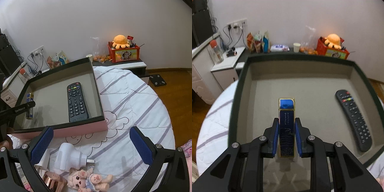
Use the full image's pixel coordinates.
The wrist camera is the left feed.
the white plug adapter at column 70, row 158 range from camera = 5 inches.
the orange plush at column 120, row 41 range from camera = 31 inches.
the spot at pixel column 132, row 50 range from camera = 33 inches.
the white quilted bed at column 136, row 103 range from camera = 8 inches.
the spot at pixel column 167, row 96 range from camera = 39 inches.
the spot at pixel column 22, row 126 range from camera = 9 inches.
